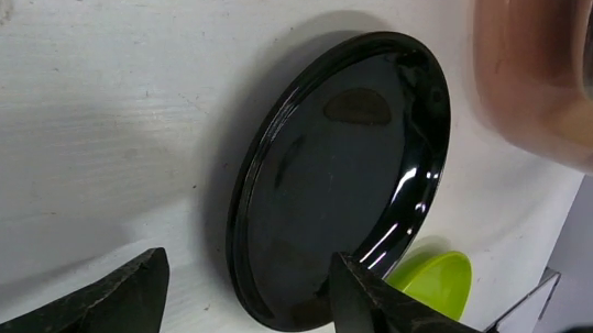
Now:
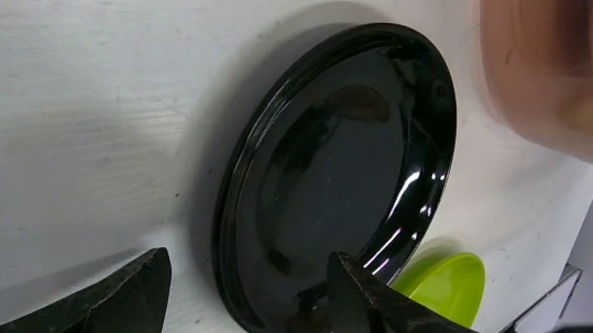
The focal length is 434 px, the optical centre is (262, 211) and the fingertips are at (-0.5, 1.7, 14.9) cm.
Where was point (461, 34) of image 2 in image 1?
[456, 44]
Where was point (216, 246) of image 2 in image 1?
[230, 235]
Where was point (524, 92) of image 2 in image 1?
[511, 100]
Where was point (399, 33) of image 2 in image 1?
[402, 41]
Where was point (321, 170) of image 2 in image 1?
[325, 168]
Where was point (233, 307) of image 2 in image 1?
[244, 294]
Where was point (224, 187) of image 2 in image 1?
[241, 180]
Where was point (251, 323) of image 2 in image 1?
[259, 310]
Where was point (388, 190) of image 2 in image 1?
[387, 188]
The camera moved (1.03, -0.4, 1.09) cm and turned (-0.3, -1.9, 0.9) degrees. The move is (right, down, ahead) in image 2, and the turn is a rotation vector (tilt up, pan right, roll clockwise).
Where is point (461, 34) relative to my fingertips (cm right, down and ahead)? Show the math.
Match in image 1: (456, 44)
Lens distortion: small
With the camera's turn undone = (456, 44) rotated by (0.3, 1.9, -0.9) degrees = (471, 36)
Parallax in x = 471 - 461 = 10 px
Pixels from centre = 471 - 262 = 209 px
Depth = (focal length · move right - pixels from centre · move ahead) / parallax = (434 · 1.03 - 209 · 1.09) / 10 = (447.02 - 227.81) / 10 = 219.21 / 10 = 21.9 cm
Right of the camera ≈ 10.2 cm
Down from the camera ≈ -9.1 cm
Offset = (right, down, depth) - fingertips = (10.2, -9.1, 21.9) - (-0.5, 1.7, 14.9) = (10.7, -10.8, 7.0) cm
Between the fingers? no
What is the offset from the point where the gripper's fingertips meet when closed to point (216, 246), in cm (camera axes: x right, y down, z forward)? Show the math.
Match in image 1: (230, 235)
Lens distortion: small
With the camera's turn undone = (230, 235) rotated by (0.3, 1.9, -0.9) degrees = (245, 233)
Parallax in x = 245 - 216 = 29 px
Pixels from centre = 245 - 262 = -17 px
Depth = (focal length · move right - pixels from centre · move ahead) / parallax = (434 · 1.03 - (-17) · 1.09) / 29 = (447.02 - (-18.53)) / 29 = 465.55 / 29 = 16.1 cm
Right of the camera = (x - centre x) · depth / focal length = (216 - 262) · 16.1 / 434 = -1.7 cm
Down from the camera = (y - centre y) · depth / focal length = (246 - 211) · 16.1 / 434 = 1.3 cm
Offset = (right, down, depth) - fingertips = (-1.7, 1.3, 16.1) - (-0.5, 1.7, 14.9) = (-1.2, -0.4, 1.2) cm
Between the fingers? maybe
